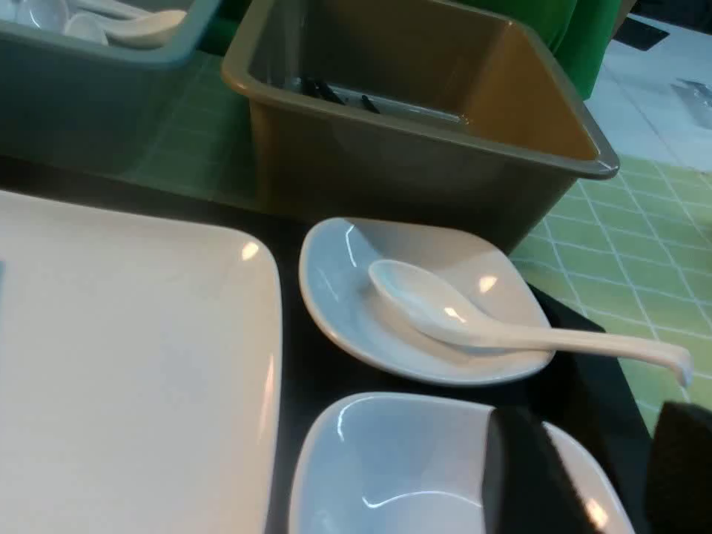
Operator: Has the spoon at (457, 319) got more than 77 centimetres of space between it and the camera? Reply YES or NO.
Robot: NO.
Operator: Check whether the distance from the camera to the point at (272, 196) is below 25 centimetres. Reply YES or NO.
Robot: NO.
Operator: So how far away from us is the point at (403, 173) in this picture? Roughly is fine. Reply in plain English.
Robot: The point at (403, 173) sits about 38 centimetres away.
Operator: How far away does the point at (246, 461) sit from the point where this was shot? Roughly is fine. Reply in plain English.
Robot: Depth: 27 centimetres.
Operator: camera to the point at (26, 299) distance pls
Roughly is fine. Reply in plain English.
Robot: That's 31 centimetres.
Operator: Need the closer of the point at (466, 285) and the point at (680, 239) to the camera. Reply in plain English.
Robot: The point at (466, 285), by the look of it.
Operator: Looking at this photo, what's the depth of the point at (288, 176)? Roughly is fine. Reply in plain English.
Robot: Close to 39 centimetres.
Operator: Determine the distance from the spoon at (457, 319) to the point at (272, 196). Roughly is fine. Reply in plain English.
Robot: My estimate is 14 centimetres.
